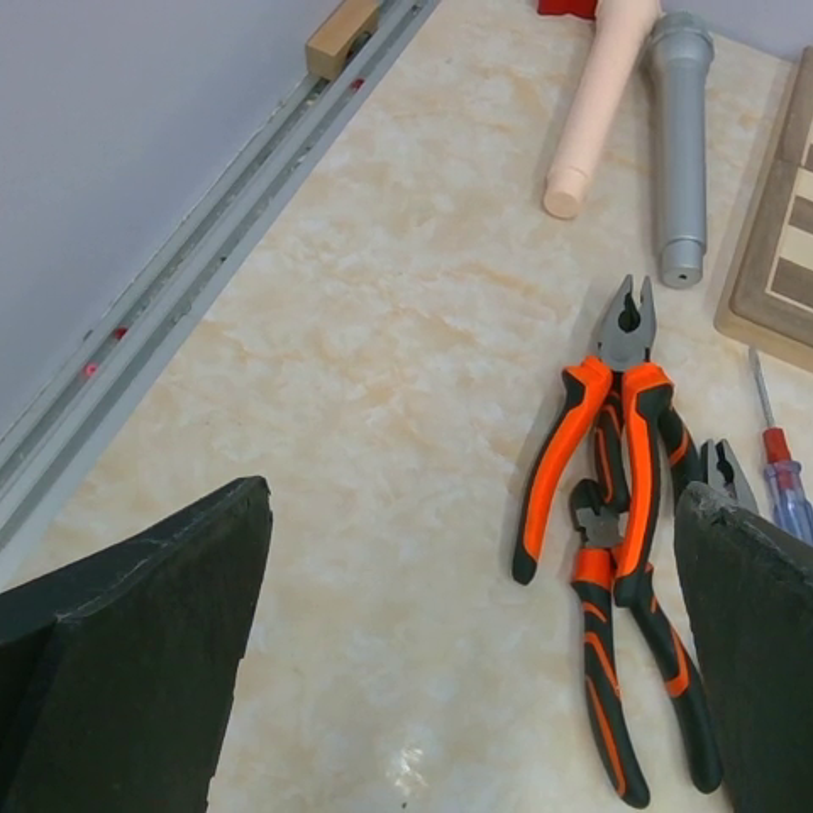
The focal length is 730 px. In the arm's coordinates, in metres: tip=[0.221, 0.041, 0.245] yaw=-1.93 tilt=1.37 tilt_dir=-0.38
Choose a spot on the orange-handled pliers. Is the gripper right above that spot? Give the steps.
Orange-handled pliers: at (615, 371)
Going straight down, the gripper lands at: (400, 674)
Error right in the image ≈ 0.111 m
Error up in the image ≈ 0.158 m
Image right, in the arm's axes = (cos(yaw), sin(yaw)) = (cos(-1.93), sin(-1.93)) = (-0.352, -0.936)
Image up, in the arm's axes = (-sin(yaw), cos(yaw)) = (0.936, -0.352)
Move = error right × image right + error up × image up = 0.111 × (-0.352, -0.936) + 0.158 × (0.936, -0.352) = (0.109, -0.160) m
Target = tip + move = (0.221, 0.041) + (0.109, -0.160) = (0.330, -0.119) m
Length of the move = √(0.109² + (-0.160)²) = 0.194 m
Lined up (within 0.02 m)? 0.194 ≥ 0.02, so no
